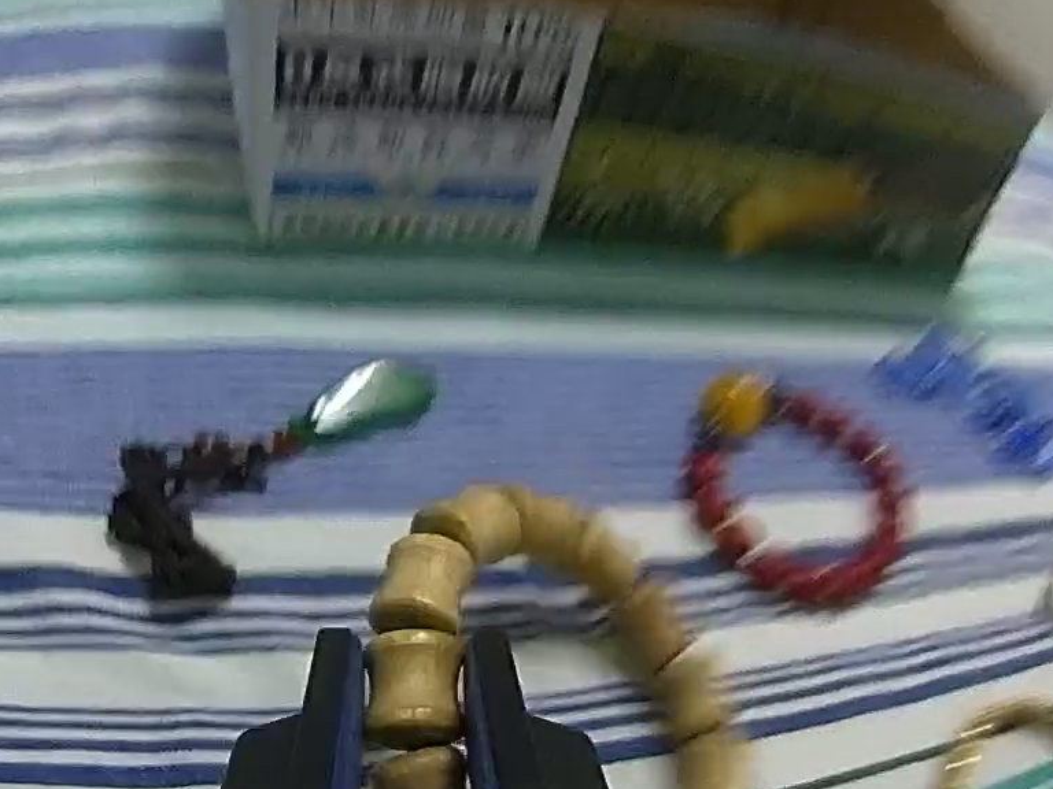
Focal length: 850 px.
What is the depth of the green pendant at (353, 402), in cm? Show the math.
Actual size ≈ 3.8 cm
Endpoints: (292, 419), (435, 381)
Apparent size = sqrt((435 - 292)^2 + (419 - 381)^2) = 148 px
Distance = focal length * actual size / apparent size = 850 * 3.8 / 148 = 21.8 cm
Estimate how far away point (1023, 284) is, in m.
0.305
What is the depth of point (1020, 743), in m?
0.165
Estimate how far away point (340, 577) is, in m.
0.177
